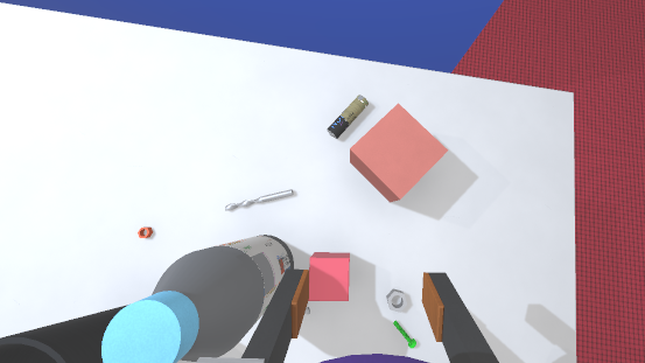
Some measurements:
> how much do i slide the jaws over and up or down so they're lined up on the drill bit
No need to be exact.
10cm to the left and 0cm up.
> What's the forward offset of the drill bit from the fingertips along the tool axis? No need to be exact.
About 14cm.
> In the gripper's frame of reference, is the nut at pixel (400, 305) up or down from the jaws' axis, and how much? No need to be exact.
9cm down.
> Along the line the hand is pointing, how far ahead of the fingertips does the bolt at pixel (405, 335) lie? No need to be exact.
About 11cm.
